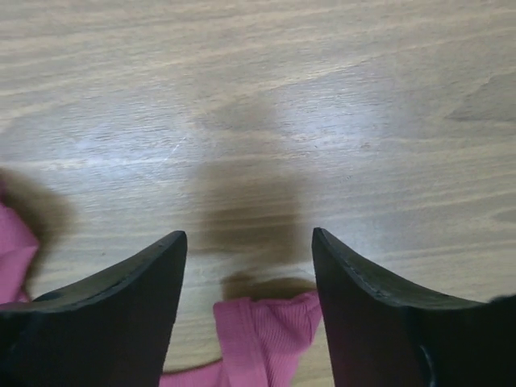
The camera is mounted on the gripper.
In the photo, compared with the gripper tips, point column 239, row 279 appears lower.
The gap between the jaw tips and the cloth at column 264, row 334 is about 0.06 metres.
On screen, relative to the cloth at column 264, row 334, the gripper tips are higher.
